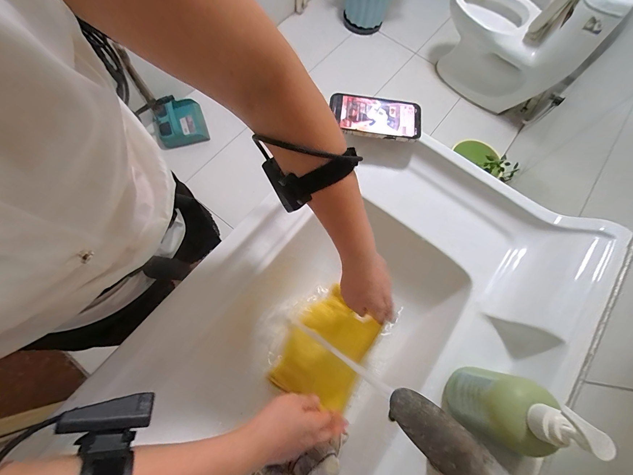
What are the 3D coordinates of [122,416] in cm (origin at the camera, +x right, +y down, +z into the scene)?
(-17.7, 16.3, 25.6)

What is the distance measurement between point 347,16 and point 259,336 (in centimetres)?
186.3

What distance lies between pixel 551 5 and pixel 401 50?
79.9 cm

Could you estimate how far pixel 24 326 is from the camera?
0.839 feet

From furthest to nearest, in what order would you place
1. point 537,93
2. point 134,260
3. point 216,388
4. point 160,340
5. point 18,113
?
point 537,93
point 216,388
point 160,340
point 134,260
point 18,113

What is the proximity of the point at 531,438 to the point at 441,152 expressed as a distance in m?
0.413

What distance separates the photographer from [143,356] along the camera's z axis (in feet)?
1.243

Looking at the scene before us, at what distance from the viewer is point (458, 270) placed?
0.462m

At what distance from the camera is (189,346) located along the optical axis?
418mm

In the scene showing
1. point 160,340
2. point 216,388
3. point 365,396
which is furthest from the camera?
point 365,396

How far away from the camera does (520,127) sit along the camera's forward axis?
56.99 inches

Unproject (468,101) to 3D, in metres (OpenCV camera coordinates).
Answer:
(0.856, -0.769, 1.580)

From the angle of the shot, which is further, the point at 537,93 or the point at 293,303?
the point at 537,93

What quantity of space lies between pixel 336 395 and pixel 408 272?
0.239m

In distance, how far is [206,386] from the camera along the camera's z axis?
0.427m

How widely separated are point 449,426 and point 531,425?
0.079 meters

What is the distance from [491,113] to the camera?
1.521 m

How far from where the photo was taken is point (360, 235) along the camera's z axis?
30.7cm

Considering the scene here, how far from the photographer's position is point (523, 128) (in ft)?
4.698

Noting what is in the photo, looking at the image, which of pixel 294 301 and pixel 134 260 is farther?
pixel 294 301

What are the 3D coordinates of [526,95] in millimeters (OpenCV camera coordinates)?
(1001, -677, 1337)

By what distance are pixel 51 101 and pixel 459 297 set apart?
1.740 feet

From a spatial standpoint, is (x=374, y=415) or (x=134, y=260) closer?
(x=134, y=260)
